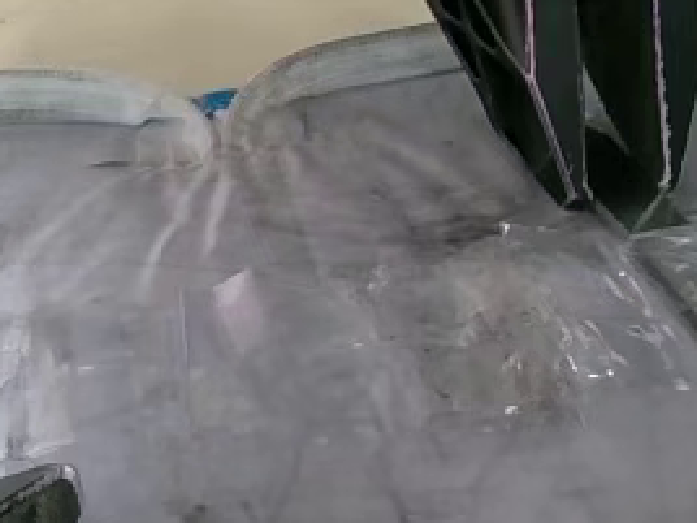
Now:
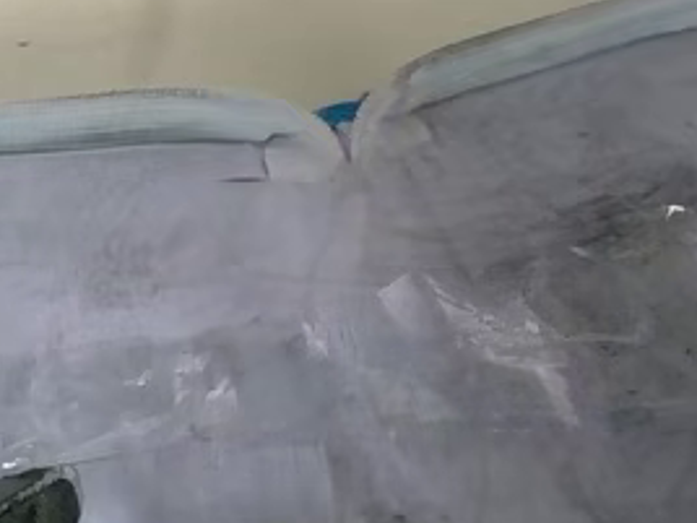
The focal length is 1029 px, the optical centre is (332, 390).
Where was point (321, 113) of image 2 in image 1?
[198, 100]
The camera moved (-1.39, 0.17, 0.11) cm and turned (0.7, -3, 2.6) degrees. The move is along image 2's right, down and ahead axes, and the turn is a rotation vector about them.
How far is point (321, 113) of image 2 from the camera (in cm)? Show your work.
Same point in image 1: (198, 100)
Lens distortion: small
Without the rotation = (198, 100) rotated by (-0.7, 3, -2.6) degrees = (240, 120)
Shift in x = 240 - 321 = -81 px
Pixels from centre = 240 - 332 = -92 px
Depth = (focal length * move right - pixels from centre * move ahead) / shift = (1029 * (-1.39) - (-92) * 0.11) / (-81) = (-1430.31 - (-10.12)) / (-81) = -1420.19 / (-81) = 17.5 cm
